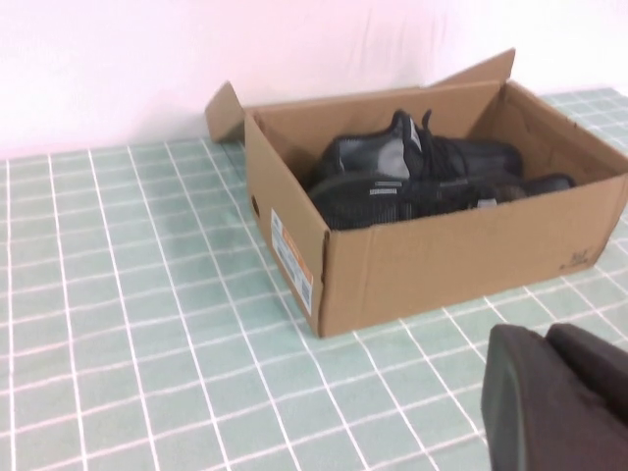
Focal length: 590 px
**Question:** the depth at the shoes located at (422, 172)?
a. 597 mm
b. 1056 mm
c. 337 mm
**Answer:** a

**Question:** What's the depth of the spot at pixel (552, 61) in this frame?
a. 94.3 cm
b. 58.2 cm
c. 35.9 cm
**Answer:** a

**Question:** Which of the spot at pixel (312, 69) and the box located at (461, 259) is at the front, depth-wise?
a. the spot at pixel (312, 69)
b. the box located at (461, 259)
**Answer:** b

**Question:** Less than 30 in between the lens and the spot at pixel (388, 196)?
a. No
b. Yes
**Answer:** b

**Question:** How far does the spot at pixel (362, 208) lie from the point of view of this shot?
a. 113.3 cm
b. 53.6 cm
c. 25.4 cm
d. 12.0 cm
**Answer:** b

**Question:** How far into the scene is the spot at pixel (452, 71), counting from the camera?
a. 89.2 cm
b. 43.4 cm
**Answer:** a

